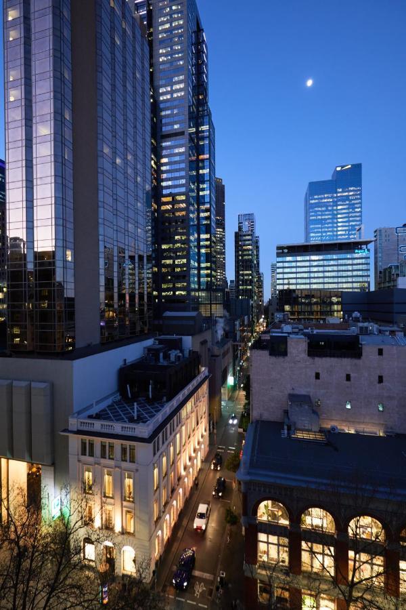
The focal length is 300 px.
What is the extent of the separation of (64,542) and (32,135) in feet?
163

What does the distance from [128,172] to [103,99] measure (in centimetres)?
1253

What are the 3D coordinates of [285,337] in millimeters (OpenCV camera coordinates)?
(10876, 4252, 39625)

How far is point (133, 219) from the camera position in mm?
62188

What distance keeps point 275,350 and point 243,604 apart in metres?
25.0

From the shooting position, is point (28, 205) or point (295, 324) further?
point (295, 324)

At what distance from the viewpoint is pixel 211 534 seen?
116 ft

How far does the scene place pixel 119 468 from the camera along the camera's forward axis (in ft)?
101

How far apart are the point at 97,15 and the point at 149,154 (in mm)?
25006

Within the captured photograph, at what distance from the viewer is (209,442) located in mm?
58562

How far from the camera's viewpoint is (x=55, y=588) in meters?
17.2

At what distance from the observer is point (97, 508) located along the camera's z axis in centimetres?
3152

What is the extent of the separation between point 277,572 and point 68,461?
1024 inches

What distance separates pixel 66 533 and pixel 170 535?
15.8 m

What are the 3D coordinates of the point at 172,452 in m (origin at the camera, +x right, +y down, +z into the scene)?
(-3.83, 18.70, 38.06)

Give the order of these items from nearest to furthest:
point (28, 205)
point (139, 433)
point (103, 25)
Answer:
point (139, 433) → point (28, 205) → point (103, 25)

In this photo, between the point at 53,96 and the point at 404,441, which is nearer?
the point at 404,441

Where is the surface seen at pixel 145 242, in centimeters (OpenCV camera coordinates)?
(-1291, -1381, 6681)

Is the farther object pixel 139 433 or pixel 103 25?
pixel 103 25

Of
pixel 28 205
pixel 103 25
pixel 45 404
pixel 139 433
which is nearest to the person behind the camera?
pixel 139 433

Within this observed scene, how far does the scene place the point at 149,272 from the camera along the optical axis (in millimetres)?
69688

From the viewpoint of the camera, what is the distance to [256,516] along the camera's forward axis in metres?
26.4

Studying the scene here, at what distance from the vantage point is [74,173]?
46.4m
